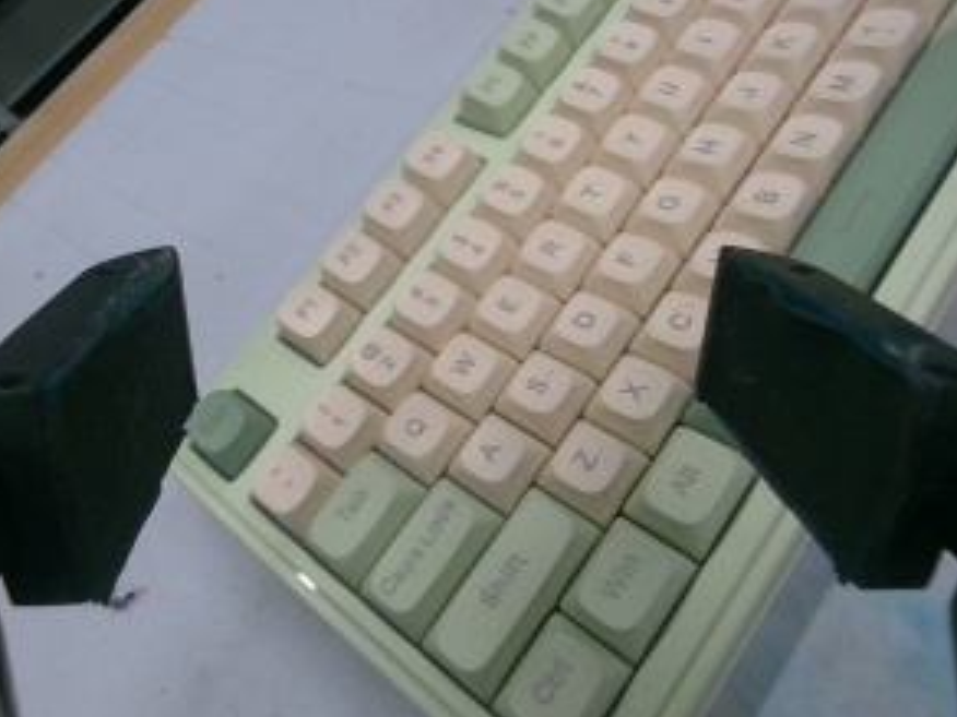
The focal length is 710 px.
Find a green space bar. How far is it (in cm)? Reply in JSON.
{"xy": [866, 214], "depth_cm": 15.4}
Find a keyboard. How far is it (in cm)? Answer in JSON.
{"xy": [453, 450], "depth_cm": 16.6}
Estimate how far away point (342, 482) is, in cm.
16.6
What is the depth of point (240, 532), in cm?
17.8
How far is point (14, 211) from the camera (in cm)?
35.3
